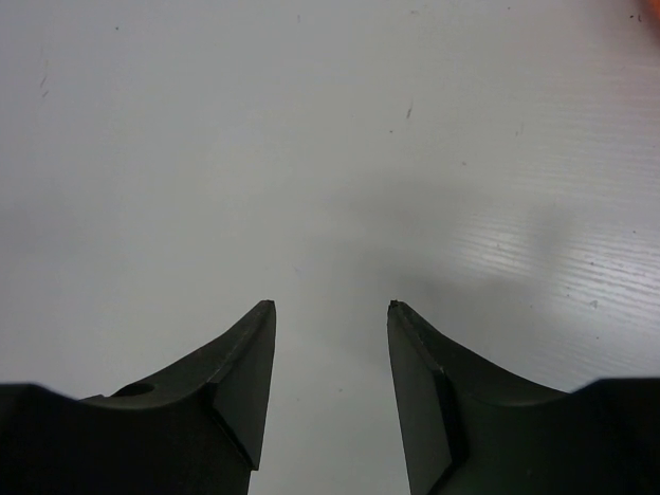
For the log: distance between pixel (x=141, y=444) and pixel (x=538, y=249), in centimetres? They're about 27 cm apart.
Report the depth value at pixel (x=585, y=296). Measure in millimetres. 253 mm.
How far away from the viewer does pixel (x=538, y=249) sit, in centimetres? It's about 27 cm away.
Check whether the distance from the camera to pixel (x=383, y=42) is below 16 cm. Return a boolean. false
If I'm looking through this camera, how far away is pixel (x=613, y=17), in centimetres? 25 cm or so.
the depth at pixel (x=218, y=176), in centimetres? Pixel (x=218, y=176) sits about 39 cm away.
